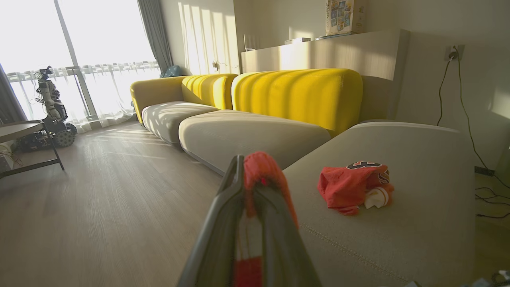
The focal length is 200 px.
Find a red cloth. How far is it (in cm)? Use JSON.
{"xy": [346, 182], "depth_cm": 48.7}
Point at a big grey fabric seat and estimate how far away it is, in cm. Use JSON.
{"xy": [404, 242], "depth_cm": 40.6}
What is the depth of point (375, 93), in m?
1.274
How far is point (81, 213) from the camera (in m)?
1.145
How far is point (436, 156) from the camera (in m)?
0.722
